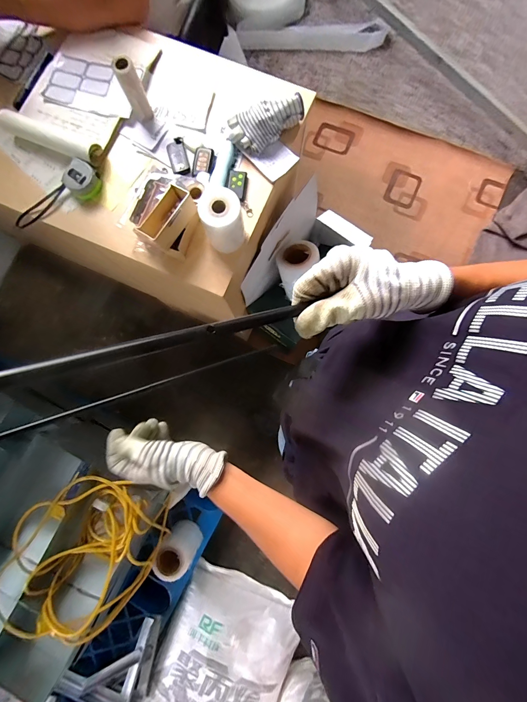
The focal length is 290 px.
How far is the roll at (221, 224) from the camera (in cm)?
54.1
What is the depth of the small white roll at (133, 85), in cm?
57.4
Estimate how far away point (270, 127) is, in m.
0.57
